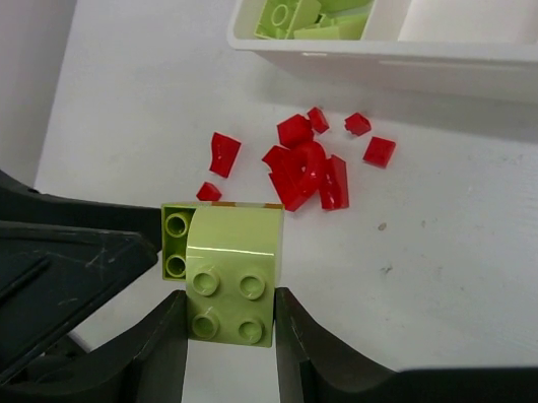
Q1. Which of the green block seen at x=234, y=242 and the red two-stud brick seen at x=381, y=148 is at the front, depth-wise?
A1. The green block.

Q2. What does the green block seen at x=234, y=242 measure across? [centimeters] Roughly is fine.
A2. 3cm.

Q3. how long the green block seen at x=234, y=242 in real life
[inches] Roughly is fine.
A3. 2in.

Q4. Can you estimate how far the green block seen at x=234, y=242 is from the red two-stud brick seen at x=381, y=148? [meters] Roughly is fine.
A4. 0.15m.

